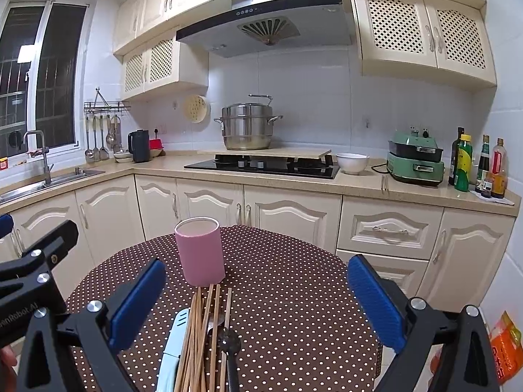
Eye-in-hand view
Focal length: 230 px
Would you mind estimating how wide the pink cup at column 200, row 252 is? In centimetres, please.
8 centimetres
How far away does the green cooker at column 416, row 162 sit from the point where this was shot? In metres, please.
0.71 metres
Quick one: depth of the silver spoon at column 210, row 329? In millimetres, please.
277 millimetres
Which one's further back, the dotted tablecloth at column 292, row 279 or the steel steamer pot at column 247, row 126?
the steel steamer pot
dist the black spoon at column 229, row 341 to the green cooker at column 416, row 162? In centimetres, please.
86 centimetres
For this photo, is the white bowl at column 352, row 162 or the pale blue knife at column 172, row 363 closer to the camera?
the pale blue knife
